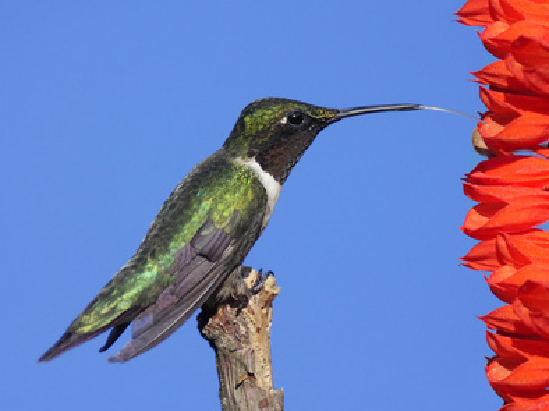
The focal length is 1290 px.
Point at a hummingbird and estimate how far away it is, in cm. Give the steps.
Position in the image: (206, 229)
Endpoints: (48, 360), (362, 106)
Size in pixels = sqrt((362 - 48)^2 + (360 - 106)^2) = 404 px
True size: about 7.9 cm
Distance from the camera = focal length * true size / size in pixels = 1290 * 7.9 / 404 = 25.2 cm
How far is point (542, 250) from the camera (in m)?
0.13
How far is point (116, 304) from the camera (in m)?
0.24
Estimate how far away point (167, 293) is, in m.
0.24
